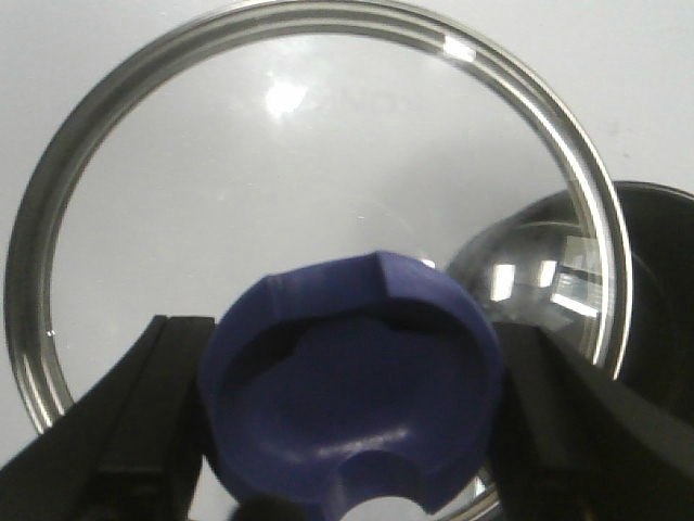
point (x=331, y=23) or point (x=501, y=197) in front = point (x=331, y=23)
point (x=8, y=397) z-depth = 317 mm
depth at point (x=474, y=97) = 328 mm
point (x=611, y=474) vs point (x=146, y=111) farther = point (x=146, y=111)
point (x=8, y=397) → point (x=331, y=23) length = 299 mm
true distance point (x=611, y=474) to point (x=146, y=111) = 316 mm
